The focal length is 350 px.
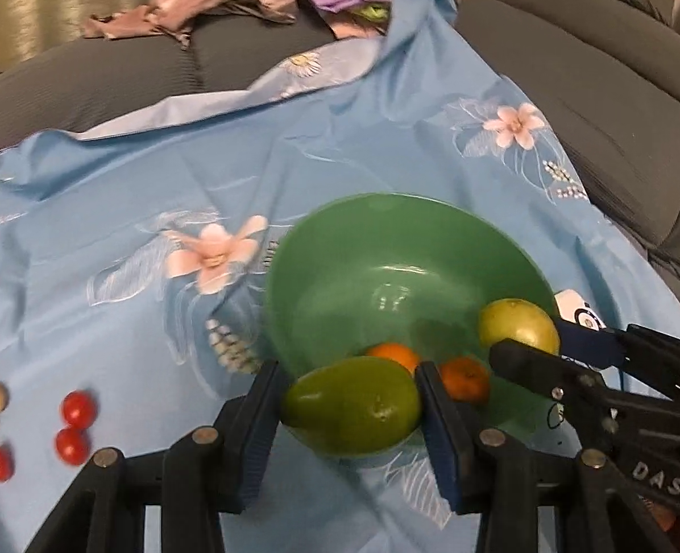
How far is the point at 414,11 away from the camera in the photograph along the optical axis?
509mm

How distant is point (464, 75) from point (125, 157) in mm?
632

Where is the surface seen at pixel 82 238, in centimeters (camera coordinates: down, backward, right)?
(-4.4, -31.8, -29.5)

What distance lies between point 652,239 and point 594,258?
1.136 feet

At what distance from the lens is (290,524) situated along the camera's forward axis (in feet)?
0.563

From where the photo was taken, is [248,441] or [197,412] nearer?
[248,441]

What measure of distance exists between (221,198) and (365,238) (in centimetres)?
18.2

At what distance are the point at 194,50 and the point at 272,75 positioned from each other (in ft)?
0.487

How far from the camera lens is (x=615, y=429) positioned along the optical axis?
0.077 metres

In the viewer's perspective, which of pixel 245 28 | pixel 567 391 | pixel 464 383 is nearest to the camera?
pixel 567 391

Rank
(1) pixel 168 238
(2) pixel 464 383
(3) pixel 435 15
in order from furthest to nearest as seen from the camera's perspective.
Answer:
1. (3) pixel 435 15
2. (1) pixel 168 238
3. (2) pixel 464 383

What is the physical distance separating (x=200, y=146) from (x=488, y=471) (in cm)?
50.8

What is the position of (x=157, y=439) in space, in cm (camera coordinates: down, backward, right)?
(11.5, -20.5, -13.2)

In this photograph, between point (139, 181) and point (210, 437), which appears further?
point (139, 181)

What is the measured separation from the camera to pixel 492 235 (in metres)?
0.272

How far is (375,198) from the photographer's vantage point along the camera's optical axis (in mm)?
285

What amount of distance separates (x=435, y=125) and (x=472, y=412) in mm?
596

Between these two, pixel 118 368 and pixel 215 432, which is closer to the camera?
pixel 215 432

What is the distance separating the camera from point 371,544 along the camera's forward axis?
0.154 m

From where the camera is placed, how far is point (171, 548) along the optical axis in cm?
4.1

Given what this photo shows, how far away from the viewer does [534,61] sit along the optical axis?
55.2 cm

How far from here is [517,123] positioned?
0.527m

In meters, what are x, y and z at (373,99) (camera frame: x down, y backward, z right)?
(-0.319, -0.572, 0.058)
